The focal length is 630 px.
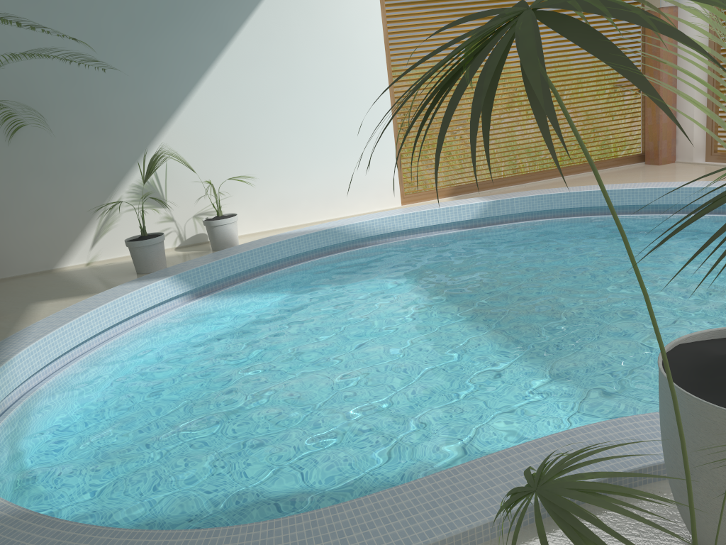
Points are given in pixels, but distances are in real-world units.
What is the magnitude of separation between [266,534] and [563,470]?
1328mm

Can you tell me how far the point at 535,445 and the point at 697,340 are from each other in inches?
31.3

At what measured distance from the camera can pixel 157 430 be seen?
3.84 meters

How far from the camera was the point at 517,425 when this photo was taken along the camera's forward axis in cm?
340

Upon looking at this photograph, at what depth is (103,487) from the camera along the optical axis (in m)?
3.31

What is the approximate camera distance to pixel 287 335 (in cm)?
514

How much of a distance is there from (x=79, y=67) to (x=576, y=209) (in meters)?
6.11

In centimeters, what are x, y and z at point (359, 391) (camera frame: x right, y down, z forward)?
(-2, 76, 401)

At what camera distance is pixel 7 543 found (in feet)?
7.86

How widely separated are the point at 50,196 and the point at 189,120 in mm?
1808

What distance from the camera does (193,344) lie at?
205 inches

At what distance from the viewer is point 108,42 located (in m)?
7.04

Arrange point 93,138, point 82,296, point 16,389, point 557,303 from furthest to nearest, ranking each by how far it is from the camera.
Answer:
1. point 93,138
2. point 82,296
3. point 557,303
4. point 16,389

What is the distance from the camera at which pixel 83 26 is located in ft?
22.7

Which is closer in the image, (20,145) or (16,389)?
(16,389)

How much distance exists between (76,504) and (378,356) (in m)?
2.12

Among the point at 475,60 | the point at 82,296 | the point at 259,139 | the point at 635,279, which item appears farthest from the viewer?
the point at 259,139

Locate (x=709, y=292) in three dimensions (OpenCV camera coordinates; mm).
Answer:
(2703, 158, 4907)

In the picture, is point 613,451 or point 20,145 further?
point 20,145

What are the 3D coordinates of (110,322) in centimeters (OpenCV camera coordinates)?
(-221, 44, 550)

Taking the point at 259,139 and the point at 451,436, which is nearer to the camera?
the point at 451,436

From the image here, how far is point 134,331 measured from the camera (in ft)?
18.8

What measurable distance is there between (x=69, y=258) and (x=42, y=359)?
9.78ft
